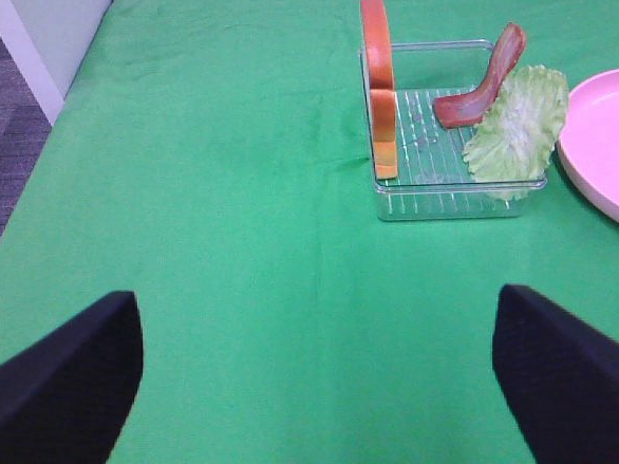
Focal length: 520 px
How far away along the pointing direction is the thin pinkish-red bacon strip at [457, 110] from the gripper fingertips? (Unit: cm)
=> Looking down the gripper's axis, the fingertips are behind the thin pinkish-red bacon strip at [457, 110] by 41.2cm.
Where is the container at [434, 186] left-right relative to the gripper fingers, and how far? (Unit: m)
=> The side offset from the fingertips to the container at [434, 186] works out to 0.096m to the right.
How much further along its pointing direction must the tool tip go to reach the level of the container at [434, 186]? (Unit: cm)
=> In the pointing direction, the distance still to close between the jaws and the container at [434, 186] is 27.6cm.
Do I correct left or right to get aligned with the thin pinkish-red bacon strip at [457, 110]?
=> To line up with the thin pinkish-red bacon strip at [457, 110], the gripper must shift right.
